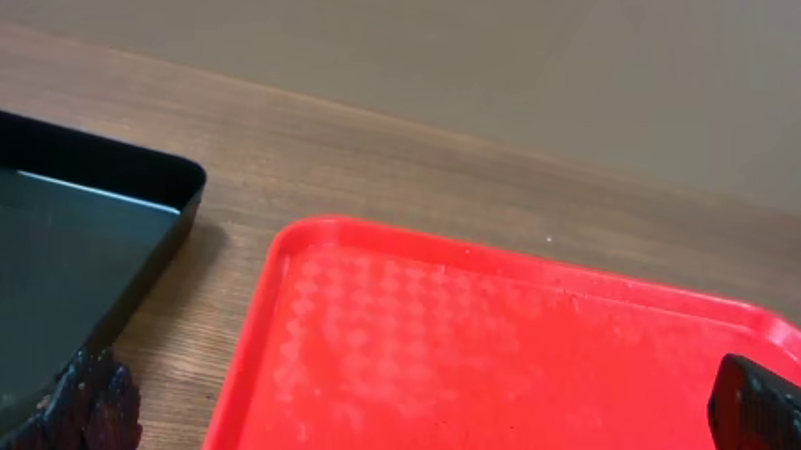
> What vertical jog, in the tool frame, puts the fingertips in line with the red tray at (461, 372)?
170 mm down
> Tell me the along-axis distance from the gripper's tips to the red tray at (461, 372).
179 mm
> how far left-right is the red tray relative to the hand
22 mm right
